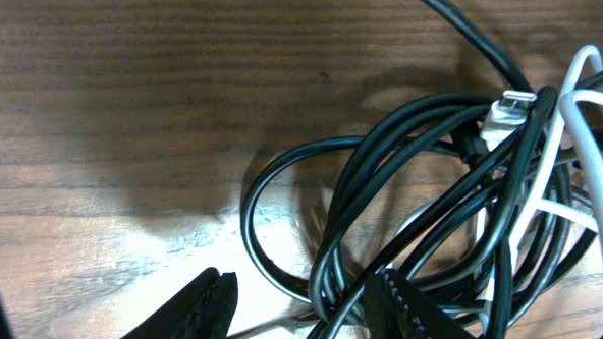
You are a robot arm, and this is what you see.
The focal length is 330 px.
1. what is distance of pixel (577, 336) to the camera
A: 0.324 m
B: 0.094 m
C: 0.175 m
C: 0.175 m
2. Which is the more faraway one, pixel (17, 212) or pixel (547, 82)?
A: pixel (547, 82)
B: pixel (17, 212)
A: pixel (547, 82)
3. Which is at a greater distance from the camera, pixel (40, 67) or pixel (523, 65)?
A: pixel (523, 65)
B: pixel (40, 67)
A: pixel (523, 65)
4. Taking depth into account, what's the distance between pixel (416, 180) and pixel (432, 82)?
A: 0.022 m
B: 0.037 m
B: 0.037 m
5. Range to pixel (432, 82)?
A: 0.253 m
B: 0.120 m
B: 0.120 m
